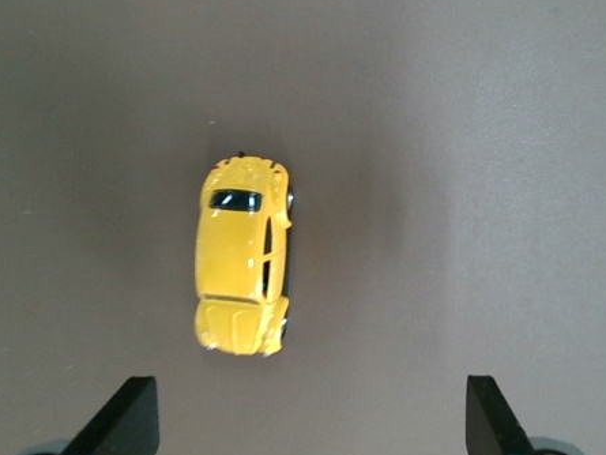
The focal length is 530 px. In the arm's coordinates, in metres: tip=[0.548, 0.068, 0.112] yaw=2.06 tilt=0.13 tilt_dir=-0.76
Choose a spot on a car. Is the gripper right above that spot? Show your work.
Car: at (244, 258)
Where the gripper would land: (356, 271)
Error right in the image ≈ -0.050 m
Error up in the image ≈ 0.017 m
Image right, in the arm's axes = (cos(yaw), sin(yaw)) = (cos(2.06), sin(2.06)) = (-0.470, 0.883)
Image up, in the arm's axes = (-sin(yaw), cos(yaw)) = (-0.883, -0.470)
Move = error right × image right + error up × image up = -0.050 × (-0.470, 0.883) + 0.017 × (-0.883, -0.470) = (0.008, -0.052) m
Target = tip + move = (0.548, 0.068) + (0.008, -0.052) = (0.556, 0.016) m
Distance to move = √(0.008² + (-0.052)²) = 0.053 m
Lined up (within 0.02 m)? 0.053 ≥ 0.02, so no
